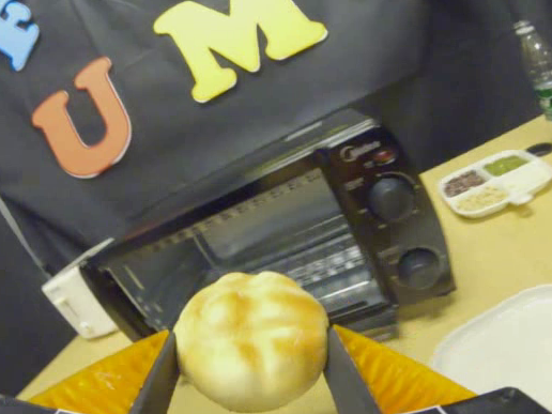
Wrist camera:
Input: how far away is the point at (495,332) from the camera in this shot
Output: 0.227 metres.
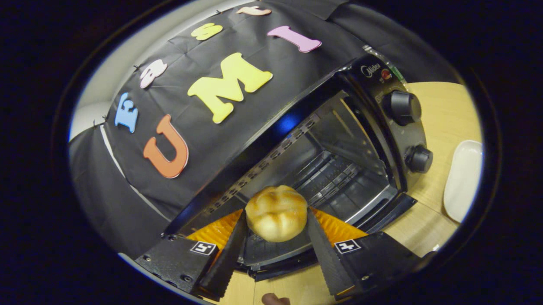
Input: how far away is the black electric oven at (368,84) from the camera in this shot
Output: 0.077 metres.
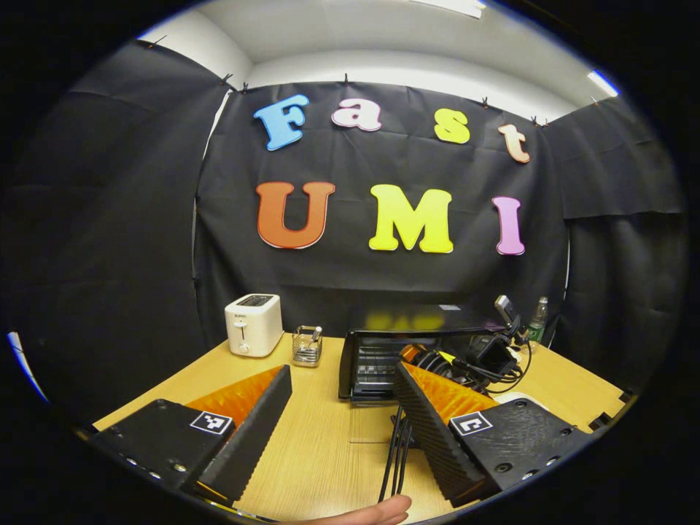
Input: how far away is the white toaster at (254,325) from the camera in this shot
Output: 0.519 metres.
